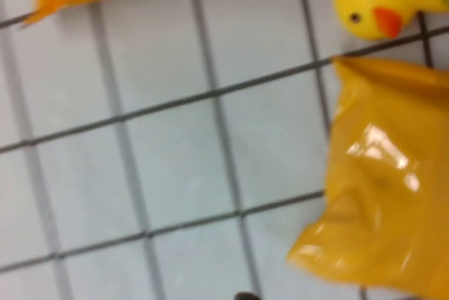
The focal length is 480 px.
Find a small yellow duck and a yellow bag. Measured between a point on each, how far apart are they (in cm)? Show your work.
Small yellow duck: at (377, 14), depth ≈ 16.1 cm
Yellow bag: at (386, 206), depth ≈ 17.7 cm
Gap across the image ≈ 6.5 cm
Depth gap = 17.7 - 16.1 = 1.6 cm
Distance = √(gap across the image² + depth gap²) = √(6.5² + 1.6²) = 6.7 cm
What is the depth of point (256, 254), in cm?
20.1
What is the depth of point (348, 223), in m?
0.183
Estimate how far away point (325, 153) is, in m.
0.193
